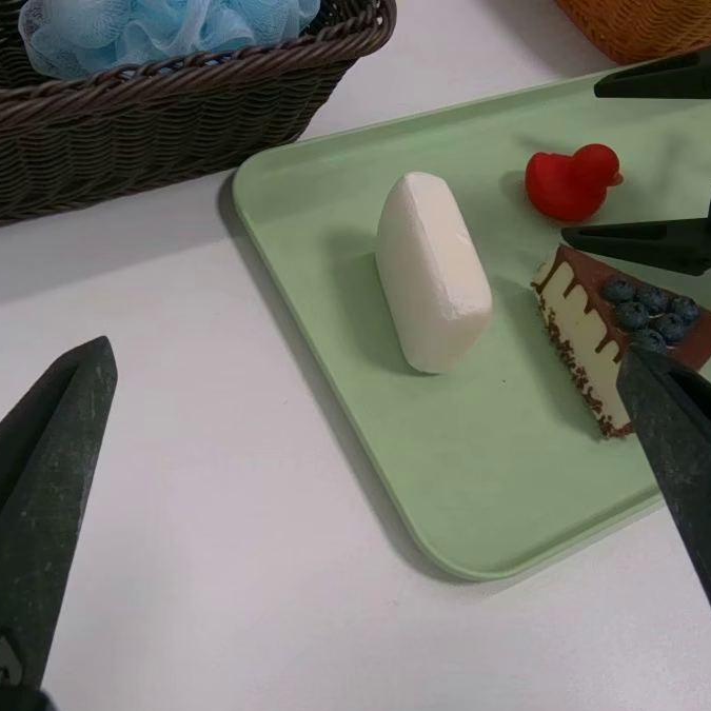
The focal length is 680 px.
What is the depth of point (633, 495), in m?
0.325
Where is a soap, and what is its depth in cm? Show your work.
Pixel: (432, 271)
Edges: (402, 177), (459, 362)
Apparent size = √((459 − 402)² + (362 − 177)²) = 194 px
Actual size ≈ 9.4 cm
Depth = focal length × actual size / apparent size = 680 × 9.4 / 194 = 32.9 cm
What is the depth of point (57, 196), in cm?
35.7
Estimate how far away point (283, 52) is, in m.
0.311
